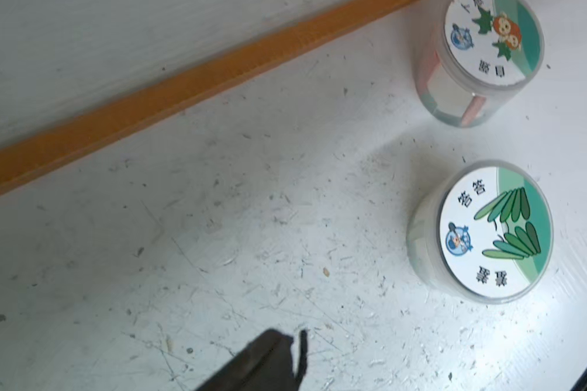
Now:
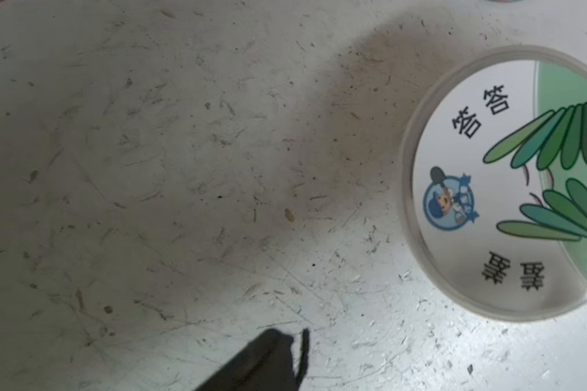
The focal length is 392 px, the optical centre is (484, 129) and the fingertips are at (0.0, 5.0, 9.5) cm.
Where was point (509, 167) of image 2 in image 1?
[486, 222]
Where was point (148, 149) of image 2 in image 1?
[227, 229]
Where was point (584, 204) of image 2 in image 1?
[524, 239]
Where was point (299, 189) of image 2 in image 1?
[333, 253]
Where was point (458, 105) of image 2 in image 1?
[460, 190]
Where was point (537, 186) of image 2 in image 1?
[500, 231]
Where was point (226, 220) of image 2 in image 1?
[281, 277]
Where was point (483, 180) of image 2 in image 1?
[474, 229]
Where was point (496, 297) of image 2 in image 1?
[483, 291]
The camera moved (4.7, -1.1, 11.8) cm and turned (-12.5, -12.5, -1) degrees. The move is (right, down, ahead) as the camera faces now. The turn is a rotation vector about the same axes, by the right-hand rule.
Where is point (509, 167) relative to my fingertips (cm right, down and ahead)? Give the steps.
Same point in image 1: (486, 222)
Lens distortion: small
Corrected for the turn = (486, 222) rotated by (12.5, 12.5, 1) degrees = (571, 136)
Shift in x = 571 - 509 = 62 px
Pixels from centre = 571 - 484 = 87 px
Depth = (focal length · move right - pixels from centre · move ahead) / shift = (392 · 4.7 - 87 · 11.8) / 62 = (1842.4 - 1026.6) / 62 = 815.8 / 62 = 13.2 cm
Right of the camera = (x - centre x) · depth / focal length = (509 - 484) · 13.2 / 392 = 0.8 cm
Down from the camera = (y - centre y) · depth / focal length = (167 - 129) · 13.2 / 392 = 1.3 cm
From the fingertips = (right, down, depth) - fingertips = (0.8, 1.3, 13.2) - (0.0, 5.0, 9.5) = (0.8, -3.7, 3.7) cm
Between the fingers? no
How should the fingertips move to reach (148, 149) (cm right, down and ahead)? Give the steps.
Same point in image 1: (227, 229)
Lens distortion: small
Corrected for the turn = (227, 229) rotated by (12.5, 12.5, 1) degrees = (340, 132)
Shift in x = 340 - 148 = 192 px
Pixels from centre = 340 - 484 = -144 px
Depth = (focal length · move right - pixels from centre · move ahead) / shift = (392 · 4.7 - (-144) · 11.8) / 192 = (1842.4 - (-1699.2)) / 192 = 3541.6 / 192 = 18.4 cm
Right of the camera = (x - centre x) · depth / focal length = (148 - 484) · 18.4 / 392 = -15.8 cm
Down from the camera = (y - centre y) · depth / focal length = (149 - 129) · 18.4 / 392 = 0.9 cm
From the fingertips = (right, down, depth) - fingertips = (-15.8, 0.9, 18.4) - (0.0, 5.0, 9.5) = (-15.8, -4.1, 8.9) cm
Between the fingers? no
